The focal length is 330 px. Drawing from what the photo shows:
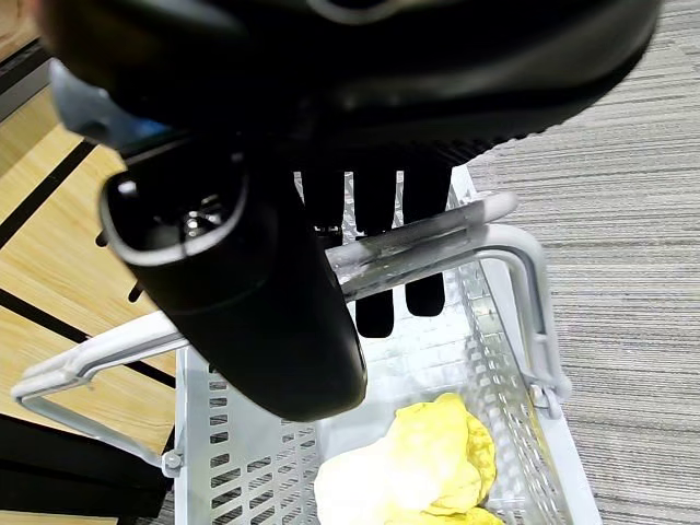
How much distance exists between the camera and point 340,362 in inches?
3.52

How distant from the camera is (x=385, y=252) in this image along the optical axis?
0.342ft

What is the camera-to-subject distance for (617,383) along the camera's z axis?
507mm

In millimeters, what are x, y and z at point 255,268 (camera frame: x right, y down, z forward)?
(-17, -1, 61)

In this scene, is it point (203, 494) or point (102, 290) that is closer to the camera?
point (203, 494)

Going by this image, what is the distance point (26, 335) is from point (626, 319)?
2.871ft

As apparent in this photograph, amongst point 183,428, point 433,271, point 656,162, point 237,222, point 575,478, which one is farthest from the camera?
point 656,162

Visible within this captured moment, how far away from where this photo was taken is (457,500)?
0.909 feet

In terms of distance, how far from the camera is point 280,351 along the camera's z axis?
76 millimetres

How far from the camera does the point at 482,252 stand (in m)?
0.114

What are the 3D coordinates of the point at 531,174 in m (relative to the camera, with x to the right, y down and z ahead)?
(0.457, -0.246, 0.829)

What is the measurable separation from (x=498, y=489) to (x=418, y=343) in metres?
0.165

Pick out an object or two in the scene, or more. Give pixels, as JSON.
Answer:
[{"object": "grey handle", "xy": [438, 234]}]

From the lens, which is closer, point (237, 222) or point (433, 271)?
point (237, 222)

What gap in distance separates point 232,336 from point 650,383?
2.156 feet

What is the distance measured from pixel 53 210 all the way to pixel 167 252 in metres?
0.528

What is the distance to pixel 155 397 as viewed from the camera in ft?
1.834

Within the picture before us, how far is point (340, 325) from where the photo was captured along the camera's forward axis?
84mm
